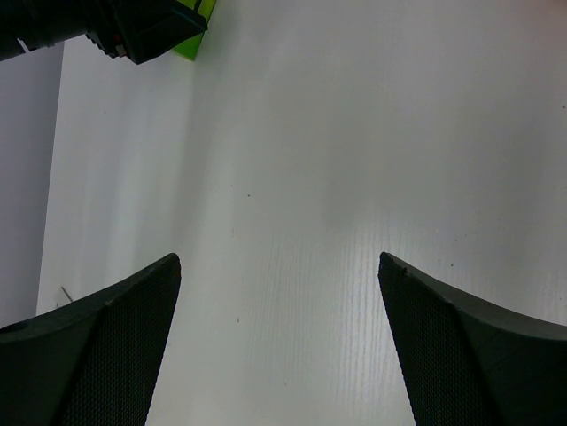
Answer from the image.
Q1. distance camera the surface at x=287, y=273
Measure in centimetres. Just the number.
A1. 34.5

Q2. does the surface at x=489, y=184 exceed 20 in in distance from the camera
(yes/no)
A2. no

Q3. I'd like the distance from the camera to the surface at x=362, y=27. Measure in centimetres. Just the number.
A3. 31.5

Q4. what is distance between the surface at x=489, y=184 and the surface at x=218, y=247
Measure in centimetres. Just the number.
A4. 27.9

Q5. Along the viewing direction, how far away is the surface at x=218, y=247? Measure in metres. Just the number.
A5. 0.404

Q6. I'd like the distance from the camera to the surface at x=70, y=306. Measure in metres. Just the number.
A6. 0.091

